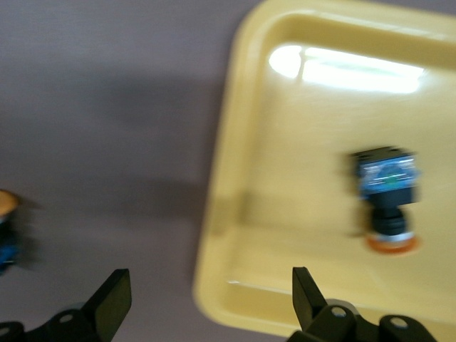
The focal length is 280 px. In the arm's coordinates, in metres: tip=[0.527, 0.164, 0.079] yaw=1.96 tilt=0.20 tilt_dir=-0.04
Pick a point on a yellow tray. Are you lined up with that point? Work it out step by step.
Yellow tray: pixel (333, 80)
Going straight down, the gripper lands at: (220, 228)
Offset right in the image ≈ 0.082 m
Offset up in the image ≈ 0.110 m
Image right, in the arm's axes = (cos(yaw), sin(yaw)) = (cos(1.96), sin(1.96)) = (-0.379, 0.925)
Image up, in the arm's axes = (-sin(yaw), cos(yaw)) = (-0.925, -0.379)
Move = offset right · image right + offset up · image up = 0.082 · (-0.379, 0.925) + 0.110 · (-0.925, -0.379) = (-0.133, 0.034) m
Target = tip + move = (0.527, 0.164) + (-0.133, 0.034) = (0.394, 0.198) m
Distance to move = √((-0.133)² + 0.034²) = 0.137 m
Lined up (within 0.02 m)? 0.137 ≥ 0.02, so no
